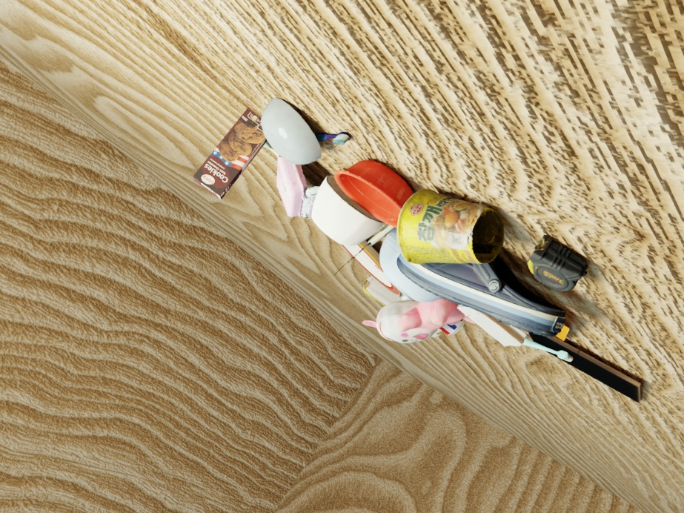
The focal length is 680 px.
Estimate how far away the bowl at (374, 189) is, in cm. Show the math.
Edges: (334, 173), (397, 222)
Actual size ≈ 11.2 cm
Size in the image = √((397 - 334)² + (222 - 173)²) = 80 px
Distance = focal length · actual size / size in the image = 680 · 11.2 / 80 = 95.2 cm
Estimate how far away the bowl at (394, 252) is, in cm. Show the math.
Edges: (386, 234), (432, 301)
Actual size ≈ 13.6 cm
Size in the image = √((432 - 386)² + (301 - 234)²) = 81 px
Distance = focal length · actual size / size in the image = 680 · 13.6 / 81 = 114.2 cm
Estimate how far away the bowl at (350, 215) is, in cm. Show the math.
Edges: (318, 187), (370, 237)
Actual size ≈ 11.2 cm
Size in the image = √((370 - 318)² + (237 - 187)²) = 72 px
Distance = focal length · actual size / size in the image = 680 · 11.2 / 72 = 105.8 cm
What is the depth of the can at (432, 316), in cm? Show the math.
Edges: (400, 330), (457, 305)
Actual size ≈ 12.4 cm
Size in the image = √((457 - 400)² + (330 - 305)²) = 62 px
Distance = focal length · actual size / size in the image = 680 · 12.4 / 62 = 136.0 cm
